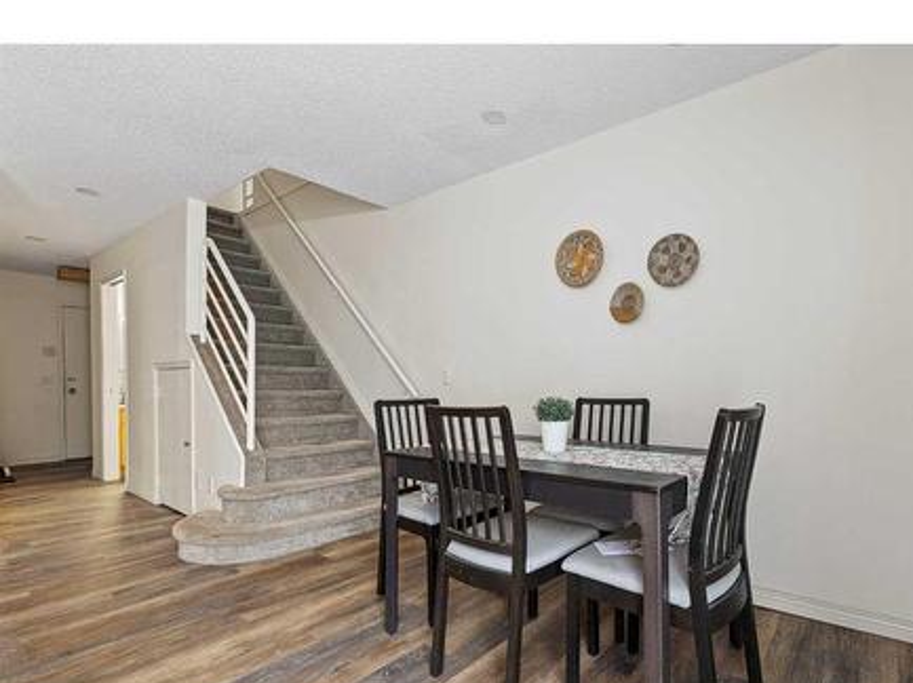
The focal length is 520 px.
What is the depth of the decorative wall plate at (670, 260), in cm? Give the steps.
Edges: (673, 232), (673, 288)
Actual size ~ 27.9 cm
Apparent size = 288 - 232 = 56 px
Distance from the camera = focal length * actual size / apparent size = 520 * 27.9 / 56 = 259.1 cm
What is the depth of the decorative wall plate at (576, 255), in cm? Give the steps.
Edges: (579, 229), (579, 289)
Actual size ~ 33.8 cm
Apparent size = 289 - 229 = 60 px
Distance from the camera = focal length * actual size / apparent size = 520 * 33.8 / 60 = 292.9 cm
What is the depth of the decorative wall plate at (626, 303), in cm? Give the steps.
Edges: (627, 282), (627, 324)
Actual size ~ 22.6 cm
Apparent size = 324 - 282 = 42 px
Distance from the camera = focal length * actual size / apparent size = 520 * 22.6 / 42 = 279.8 cm
